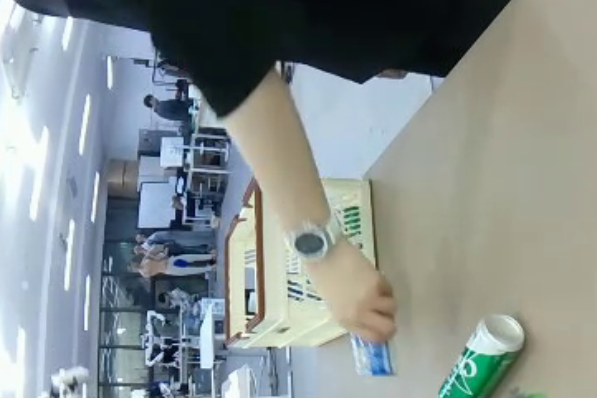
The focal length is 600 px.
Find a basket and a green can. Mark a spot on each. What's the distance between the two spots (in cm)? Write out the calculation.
Basket: pixel (278, 319), depth ~ 92.6 cm
Green can: pixel (478, 365), depth ~ 60.9 cm
Gap in the image plane ~ 25.1 cm
Depth gap = 92.6 - 60.9 = 31.7 cm
Total distance = sqrt(gap in the image plane**2 + depth gap**2) = sqrt(25.1**2 + 31.7**2) = 40.4 cm
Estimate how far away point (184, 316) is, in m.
5.340
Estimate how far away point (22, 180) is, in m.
4.009
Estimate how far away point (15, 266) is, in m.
3.915
